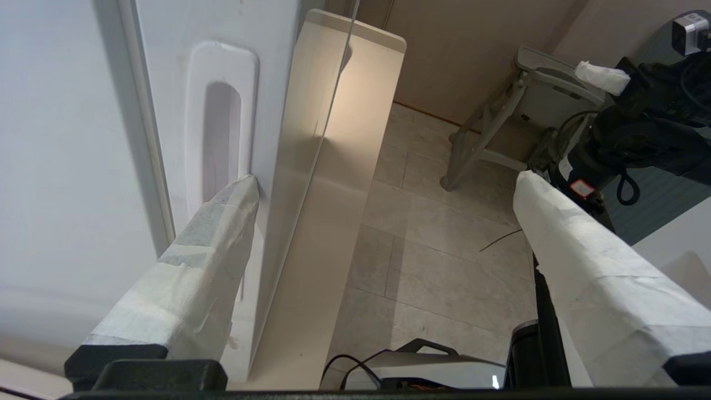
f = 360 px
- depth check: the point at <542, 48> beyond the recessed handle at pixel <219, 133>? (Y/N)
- Y.
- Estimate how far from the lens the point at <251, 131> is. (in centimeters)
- About 12.6cm.
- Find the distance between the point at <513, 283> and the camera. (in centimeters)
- About 155.3cm.
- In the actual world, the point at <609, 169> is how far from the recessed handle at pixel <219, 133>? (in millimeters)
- About 639mm.
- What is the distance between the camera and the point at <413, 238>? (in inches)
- About 59.8in.
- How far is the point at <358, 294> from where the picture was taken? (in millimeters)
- About 1278mm.
